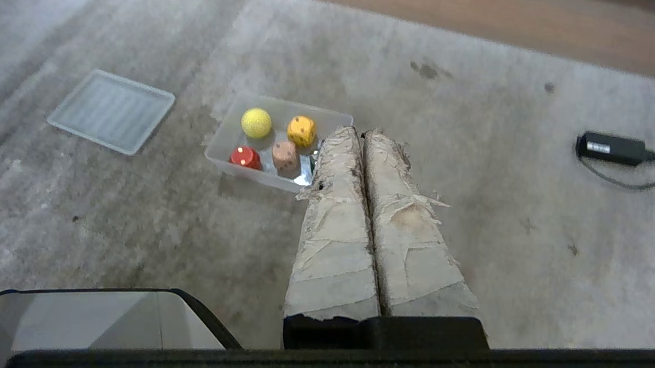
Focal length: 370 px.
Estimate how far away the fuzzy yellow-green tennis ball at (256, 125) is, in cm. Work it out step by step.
True span ≈ 6.8 cm
Endpoints: (256, 107), (256, 138)
Span in the image = 138 − 107 = 31 px
Depth = focal length × true span ÷ span in the image = 370 × 6.8 ÷ 31 = 81.2 cm
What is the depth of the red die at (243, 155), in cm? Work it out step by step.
True span ≈ 6.0 cm
Endpoints: (231, 153), (260, 159)
Span in the image = √((260 − 231)² + (159 − 153)²) = 30 px
Depth = focal length × true span ÷ span in the image = 370 × 6.0 ÷ 30 = 74.0 cm
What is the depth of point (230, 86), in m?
0.924
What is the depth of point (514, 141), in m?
0.794
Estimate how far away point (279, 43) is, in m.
0.984
